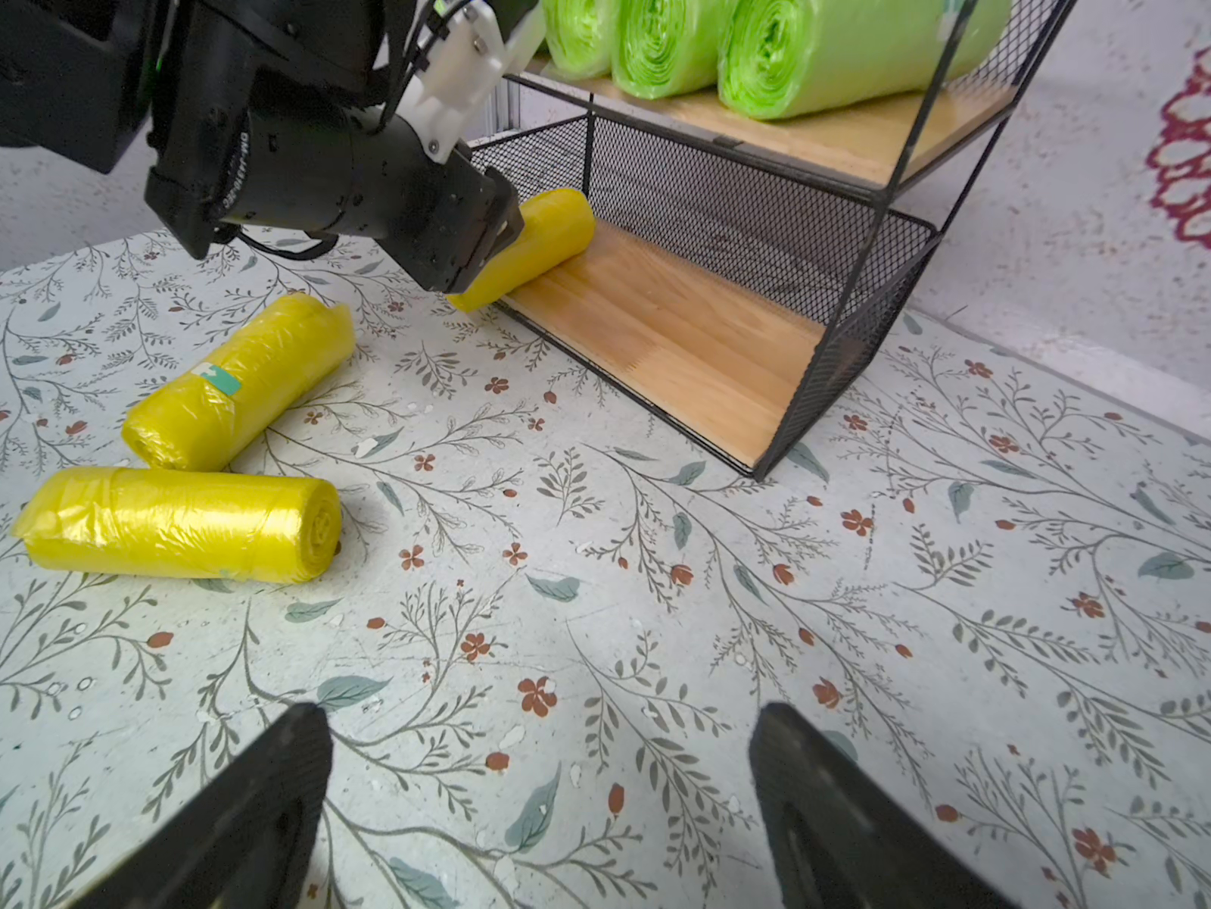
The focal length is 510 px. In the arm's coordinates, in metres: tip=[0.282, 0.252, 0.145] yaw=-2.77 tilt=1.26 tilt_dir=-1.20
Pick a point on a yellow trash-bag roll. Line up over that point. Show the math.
Yellow trash-bag roll: at (108, 519)
Going straight down, the gripper lands at: (542, 866)
Gap right in the image: about -0.201 m
Gap up in the image: about 0.109 m
Image right, in the arm's axes = (cos(yaw), sin(yaw)) = (cos(-2.77), sin(-2.77)) = (-0.932, -0.363)
Image up, in the arm's axes = (-sin(yaw), cos(yaw)) = (0.363, -0.932)
Move = gap right * image right + gap up * image up = -0.201 * (-0.932, -0.363) + 0.109 * (0.363, -0.932) = (0.227, -0.029) m
New position = tip + move = (0.282, 0.252) + (0.227, -0.029) = (0.509, 0.223) m
Length of the move = sqrt(0.227^2 + (-0.029)^2) = 0.229 m
Lined up to begin with (within 0.02 m)? 0.229 >= 0.02, so no
